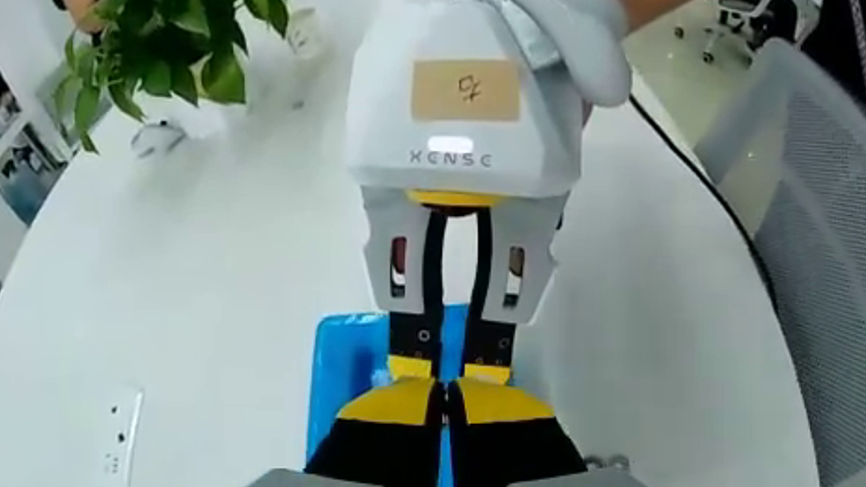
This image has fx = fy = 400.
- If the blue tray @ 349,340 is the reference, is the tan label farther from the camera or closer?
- closer
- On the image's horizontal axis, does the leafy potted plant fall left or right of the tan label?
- left
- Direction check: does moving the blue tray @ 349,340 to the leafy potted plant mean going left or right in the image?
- left
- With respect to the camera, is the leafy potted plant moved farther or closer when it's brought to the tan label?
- closer
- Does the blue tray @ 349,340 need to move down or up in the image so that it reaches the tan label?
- up
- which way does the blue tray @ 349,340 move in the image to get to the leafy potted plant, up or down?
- up
